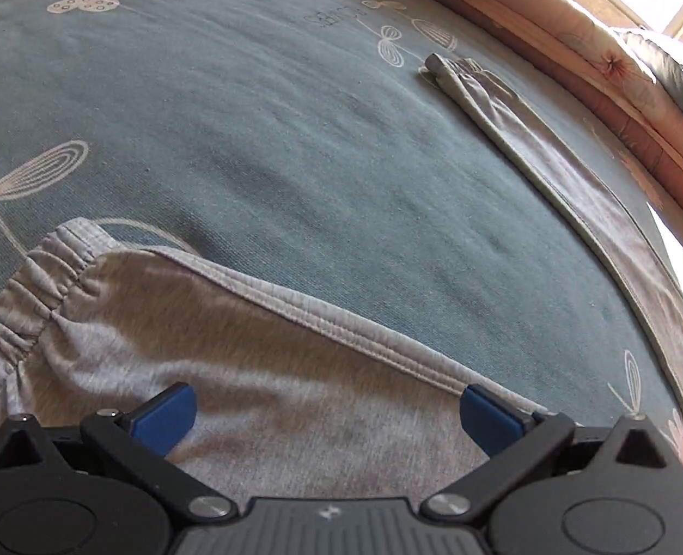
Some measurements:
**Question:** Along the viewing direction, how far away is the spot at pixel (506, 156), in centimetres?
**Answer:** roughly 37.4 centimetres

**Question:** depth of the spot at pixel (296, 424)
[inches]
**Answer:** roughly 6.2 inches

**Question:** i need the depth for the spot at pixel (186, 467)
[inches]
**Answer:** roughly 5.2 inches

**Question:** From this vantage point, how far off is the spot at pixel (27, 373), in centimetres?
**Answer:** roughly 11.9 centimetres

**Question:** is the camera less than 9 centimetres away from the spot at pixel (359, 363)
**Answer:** nope

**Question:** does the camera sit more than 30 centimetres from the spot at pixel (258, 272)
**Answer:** nope

